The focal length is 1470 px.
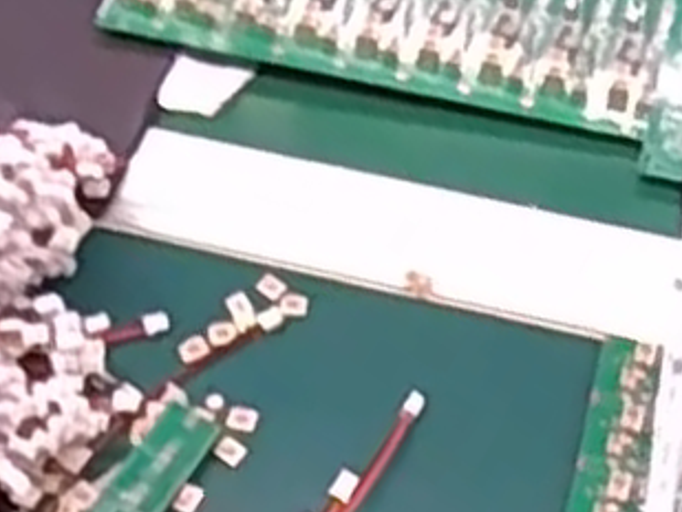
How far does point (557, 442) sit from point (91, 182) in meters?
0.17

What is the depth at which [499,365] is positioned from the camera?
0.44m

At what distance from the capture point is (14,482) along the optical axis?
0.41 meters

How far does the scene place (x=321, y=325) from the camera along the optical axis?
456 mm

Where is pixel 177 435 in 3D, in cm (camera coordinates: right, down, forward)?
(-4.7, 5.2, 43.2)

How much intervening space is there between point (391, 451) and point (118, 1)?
197mm

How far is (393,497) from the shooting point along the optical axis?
1.388 feet

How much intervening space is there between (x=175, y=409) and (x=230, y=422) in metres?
0.02

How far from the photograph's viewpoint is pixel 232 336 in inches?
18.03

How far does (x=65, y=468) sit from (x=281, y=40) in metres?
0.17

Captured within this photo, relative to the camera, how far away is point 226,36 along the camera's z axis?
0.52 meters

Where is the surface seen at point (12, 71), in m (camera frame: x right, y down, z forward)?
(-0.112, -0.063, 0.514)

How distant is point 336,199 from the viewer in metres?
0.49

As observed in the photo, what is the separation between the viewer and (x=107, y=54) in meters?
0.52

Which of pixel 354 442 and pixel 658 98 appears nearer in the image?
pixel 354 442

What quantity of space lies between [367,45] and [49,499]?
188mm

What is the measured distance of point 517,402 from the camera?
431 millimetres

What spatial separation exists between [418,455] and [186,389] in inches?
2.89

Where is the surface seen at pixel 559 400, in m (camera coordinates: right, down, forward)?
(0.064, 0.043, 0.429)

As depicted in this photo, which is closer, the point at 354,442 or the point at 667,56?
the point at 354,442
